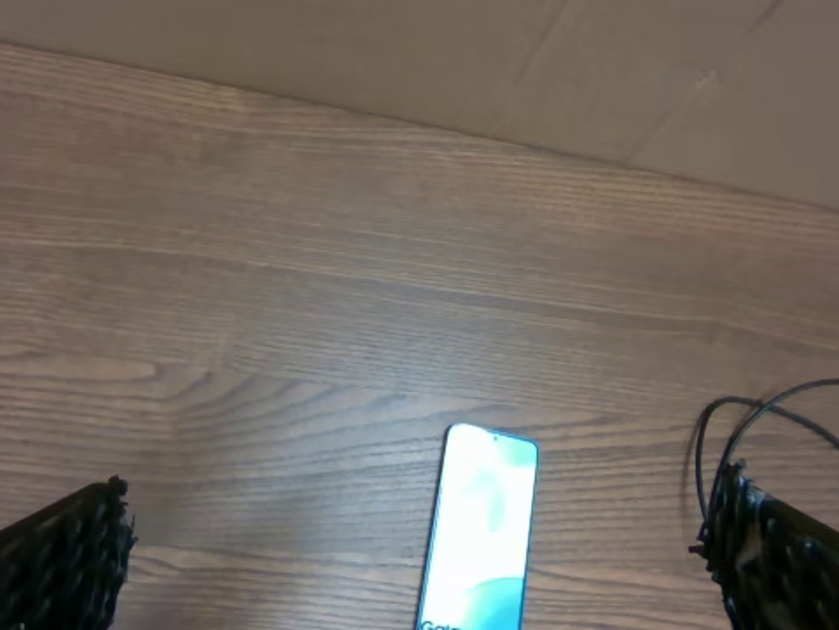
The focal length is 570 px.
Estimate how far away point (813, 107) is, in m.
0.483
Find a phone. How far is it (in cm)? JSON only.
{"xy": [474, 587], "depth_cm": 40.7}
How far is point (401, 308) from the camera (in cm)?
47.0
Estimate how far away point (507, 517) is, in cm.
42.7
